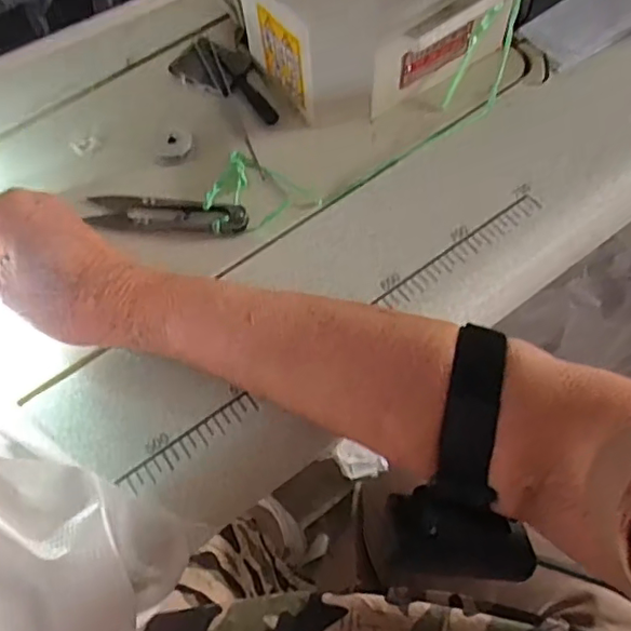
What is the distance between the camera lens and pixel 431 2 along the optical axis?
34.0 cm

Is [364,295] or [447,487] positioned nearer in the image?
[447,487]

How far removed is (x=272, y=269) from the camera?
0.350 metres

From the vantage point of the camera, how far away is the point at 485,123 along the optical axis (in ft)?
1.259

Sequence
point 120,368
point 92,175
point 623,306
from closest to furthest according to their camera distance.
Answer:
point 120,368 < point 92,175 < point 623,306

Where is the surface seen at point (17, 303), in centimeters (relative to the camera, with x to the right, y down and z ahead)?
(-13.8, -0.6, 29.1)

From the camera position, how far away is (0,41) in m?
0.225

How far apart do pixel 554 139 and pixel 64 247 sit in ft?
0.930

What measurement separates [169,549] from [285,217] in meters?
0.189

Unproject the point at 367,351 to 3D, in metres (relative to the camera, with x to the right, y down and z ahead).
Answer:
(0.023, 0.016, 0.272)

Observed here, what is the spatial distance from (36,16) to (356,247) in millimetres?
192

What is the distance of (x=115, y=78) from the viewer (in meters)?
0.421

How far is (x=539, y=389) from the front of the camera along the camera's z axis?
0.828 ft

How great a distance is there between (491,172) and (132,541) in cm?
28.0

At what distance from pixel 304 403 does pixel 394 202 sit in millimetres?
144

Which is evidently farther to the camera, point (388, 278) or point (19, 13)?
point (388, 278)

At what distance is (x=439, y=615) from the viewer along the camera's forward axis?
0.423m

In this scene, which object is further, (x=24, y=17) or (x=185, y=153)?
(x=185, y=153)

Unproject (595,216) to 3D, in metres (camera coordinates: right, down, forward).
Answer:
(0.161, -0.057, 0.361)

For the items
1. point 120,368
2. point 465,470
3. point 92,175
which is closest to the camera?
point 465,470

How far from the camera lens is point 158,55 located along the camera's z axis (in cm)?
42.8

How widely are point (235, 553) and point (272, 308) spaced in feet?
1.280

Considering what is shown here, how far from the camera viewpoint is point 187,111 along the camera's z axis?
404 mm
